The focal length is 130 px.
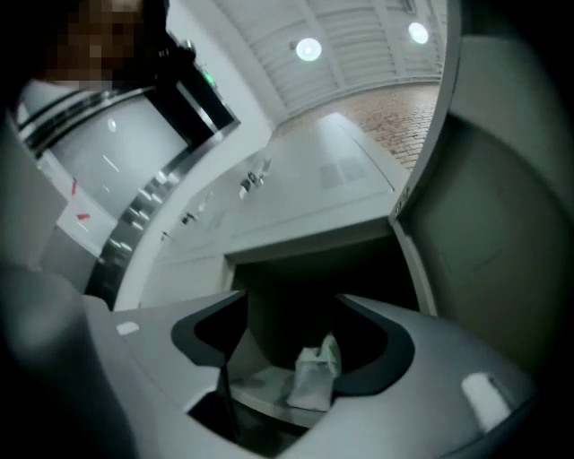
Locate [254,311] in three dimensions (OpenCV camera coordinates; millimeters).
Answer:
(-63, 155, 223)

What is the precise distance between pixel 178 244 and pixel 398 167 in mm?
563

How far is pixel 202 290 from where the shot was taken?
189 millimetres

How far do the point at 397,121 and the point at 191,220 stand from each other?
1695mm

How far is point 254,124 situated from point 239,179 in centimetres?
232.4

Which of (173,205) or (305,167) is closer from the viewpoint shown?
(305,167)

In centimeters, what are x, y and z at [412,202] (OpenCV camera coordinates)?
(10.0, -2.1, 8.6)

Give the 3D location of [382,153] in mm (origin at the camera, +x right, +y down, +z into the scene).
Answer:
(142, -111, 165)

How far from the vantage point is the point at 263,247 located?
181 millimetres

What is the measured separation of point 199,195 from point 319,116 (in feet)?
7.449

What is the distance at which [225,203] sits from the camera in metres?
0.334

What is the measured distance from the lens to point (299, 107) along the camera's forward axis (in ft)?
9.064

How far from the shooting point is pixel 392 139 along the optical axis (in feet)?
2.452

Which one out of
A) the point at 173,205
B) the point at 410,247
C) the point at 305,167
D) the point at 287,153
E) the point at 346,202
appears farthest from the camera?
the point at 173,205

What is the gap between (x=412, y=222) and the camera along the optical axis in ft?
0.307

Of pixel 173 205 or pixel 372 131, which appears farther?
pixel 372 131

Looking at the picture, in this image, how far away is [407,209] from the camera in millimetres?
92

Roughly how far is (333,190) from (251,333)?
10.65 inches

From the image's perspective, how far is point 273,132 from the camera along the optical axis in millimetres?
2563

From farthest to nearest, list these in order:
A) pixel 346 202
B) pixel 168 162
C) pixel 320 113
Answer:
1. pixel 320 113
2. pixel 168 162
3. pixel 346 202

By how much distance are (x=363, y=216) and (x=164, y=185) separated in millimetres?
953

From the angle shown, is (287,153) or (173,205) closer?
(287,153)

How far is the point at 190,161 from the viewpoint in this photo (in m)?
0.784
